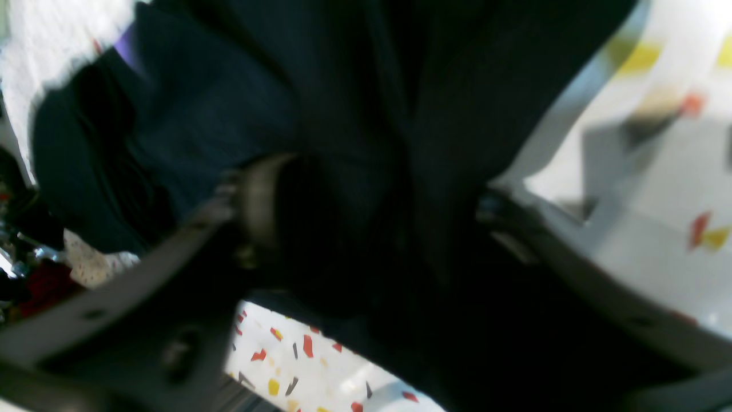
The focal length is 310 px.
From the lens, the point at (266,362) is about 240 mm away.
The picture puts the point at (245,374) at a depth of 270 mm.
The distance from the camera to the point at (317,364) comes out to 199 mm.
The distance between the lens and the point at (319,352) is 193 mm.
